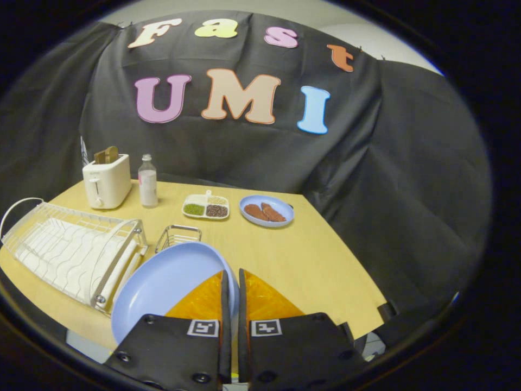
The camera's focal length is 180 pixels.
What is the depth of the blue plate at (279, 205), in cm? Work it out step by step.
Real span ≈ 20.1 cm
Edges: (239, 205), (293, 216)
Span in pixels = √((293 − 239)² + (216 − 205)²) = 55 px
Distance from the camera = focal length × real span ÷ span in pixels = 180 × 20.1 ÷ 55 = 65.8 cm
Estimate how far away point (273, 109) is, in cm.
71.8
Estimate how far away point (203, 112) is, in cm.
72.3
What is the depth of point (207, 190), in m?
0.694
